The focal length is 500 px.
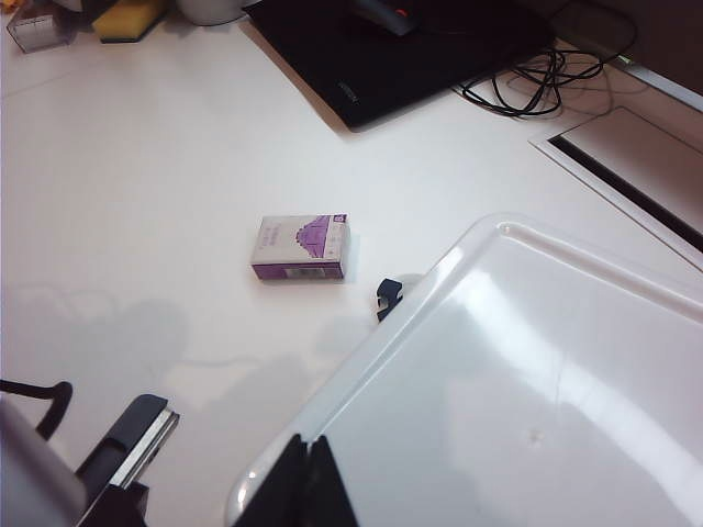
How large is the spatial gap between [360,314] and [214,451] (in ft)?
0.461

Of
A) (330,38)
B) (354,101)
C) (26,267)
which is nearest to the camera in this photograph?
(26,267)

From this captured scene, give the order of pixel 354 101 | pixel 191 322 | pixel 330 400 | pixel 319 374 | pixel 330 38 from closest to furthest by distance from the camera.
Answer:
1. pixel 330 400
2. pixel 319 374
3. pixel 191 322
4. pixel 354 101
5. pixel 330 38

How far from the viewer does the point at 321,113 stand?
57.2 centimetres

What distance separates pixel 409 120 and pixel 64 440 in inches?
16.84

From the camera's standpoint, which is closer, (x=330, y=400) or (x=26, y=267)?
(x=330, y=400)

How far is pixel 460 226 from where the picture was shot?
43.3cm

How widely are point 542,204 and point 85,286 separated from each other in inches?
16.12

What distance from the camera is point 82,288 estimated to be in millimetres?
445

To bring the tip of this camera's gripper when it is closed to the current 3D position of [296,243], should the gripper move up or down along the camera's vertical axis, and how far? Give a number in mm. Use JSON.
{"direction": "up", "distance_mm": 53}

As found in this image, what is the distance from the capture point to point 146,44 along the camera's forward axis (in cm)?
74.9

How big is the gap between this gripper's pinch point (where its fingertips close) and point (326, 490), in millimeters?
15

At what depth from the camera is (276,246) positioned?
0.408m

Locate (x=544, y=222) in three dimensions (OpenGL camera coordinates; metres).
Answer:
(0.158, 0.034, -0.424)

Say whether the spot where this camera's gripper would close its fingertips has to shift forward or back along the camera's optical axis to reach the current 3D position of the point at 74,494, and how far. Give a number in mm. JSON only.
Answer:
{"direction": "forward", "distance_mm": 46}

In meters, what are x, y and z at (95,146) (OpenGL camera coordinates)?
(-0.308, 0.136, -0.589)

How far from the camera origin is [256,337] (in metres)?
0.387

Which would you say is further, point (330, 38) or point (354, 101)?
point (330, 38)

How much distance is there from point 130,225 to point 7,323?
13.3 centimetres

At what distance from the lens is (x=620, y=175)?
449 millimetres

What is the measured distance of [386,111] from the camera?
0.542 meters

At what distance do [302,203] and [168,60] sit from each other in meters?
0.383

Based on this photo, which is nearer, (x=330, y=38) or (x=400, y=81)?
(x=400, y=81)

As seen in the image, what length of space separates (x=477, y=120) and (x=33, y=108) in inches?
22.74

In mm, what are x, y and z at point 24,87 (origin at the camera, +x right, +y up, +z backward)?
(-474, 249, -712)

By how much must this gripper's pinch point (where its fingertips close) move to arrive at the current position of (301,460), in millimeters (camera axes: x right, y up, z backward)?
(-1, 1, 4)

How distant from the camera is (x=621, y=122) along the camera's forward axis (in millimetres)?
494
